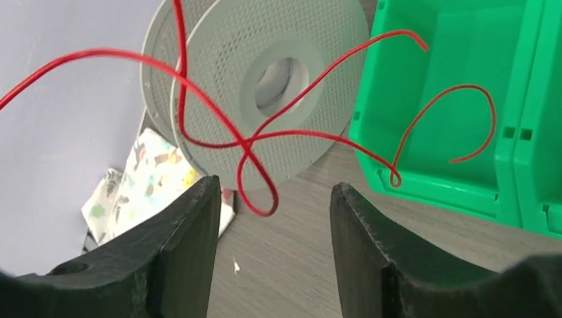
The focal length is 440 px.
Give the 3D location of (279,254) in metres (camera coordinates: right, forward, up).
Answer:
(-0.001, 0.476, -0.103)

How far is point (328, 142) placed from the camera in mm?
433

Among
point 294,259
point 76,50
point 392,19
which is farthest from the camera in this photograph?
point 76,50

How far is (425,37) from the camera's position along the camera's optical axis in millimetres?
372

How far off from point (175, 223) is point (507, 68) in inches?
12.50

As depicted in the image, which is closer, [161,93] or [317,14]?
[317,14]

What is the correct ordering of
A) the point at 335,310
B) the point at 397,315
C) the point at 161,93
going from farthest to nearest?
the point at 335,310 → the point at 161,93 → the point at 397,315

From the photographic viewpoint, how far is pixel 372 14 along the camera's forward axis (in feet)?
1.422

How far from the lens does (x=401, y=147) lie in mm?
371

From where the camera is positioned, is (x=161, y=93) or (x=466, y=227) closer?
(x=466, y=227)

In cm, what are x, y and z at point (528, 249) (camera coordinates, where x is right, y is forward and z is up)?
(17.6, 31.0, -6.4)

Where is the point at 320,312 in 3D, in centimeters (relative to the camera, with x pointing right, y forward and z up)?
(3.8, 42.8, -14.9)

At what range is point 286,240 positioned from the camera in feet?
1.550

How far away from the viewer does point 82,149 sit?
0.773m

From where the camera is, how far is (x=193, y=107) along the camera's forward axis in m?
0.320

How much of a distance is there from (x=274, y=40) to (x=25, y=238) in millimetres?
641

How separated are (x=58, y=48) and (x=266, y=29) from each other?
52.2cm

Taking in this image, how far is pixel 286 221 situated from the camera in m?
0.477

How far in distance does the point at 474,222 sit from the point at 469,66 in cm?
12.7

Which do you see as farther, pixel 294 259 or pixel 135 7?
pixel 135 7

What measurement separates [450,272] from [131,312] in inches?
1.98

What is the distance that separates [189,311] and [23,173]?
73.6 centimetres

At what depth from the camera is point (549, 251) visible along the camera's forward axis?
301 mm
